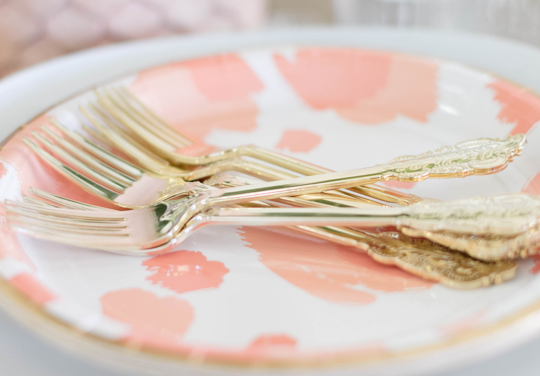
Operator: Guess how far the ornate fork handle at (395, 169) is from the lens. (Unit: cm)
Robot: 21.7 cm
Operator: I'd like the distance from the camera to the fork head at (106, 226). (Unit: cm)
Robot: 20.6 cm
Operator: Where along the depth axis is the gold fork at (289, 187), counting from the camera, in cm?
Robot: 21.3 cm
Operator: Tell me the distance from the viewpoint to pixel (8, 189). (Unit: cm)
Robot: 21.7 cm
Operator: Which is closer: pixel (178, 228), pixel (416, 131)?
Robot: pixel (178, 228)
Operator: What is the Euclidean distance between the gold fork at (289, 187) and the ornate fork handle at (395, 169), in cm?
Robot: 3.9 cm
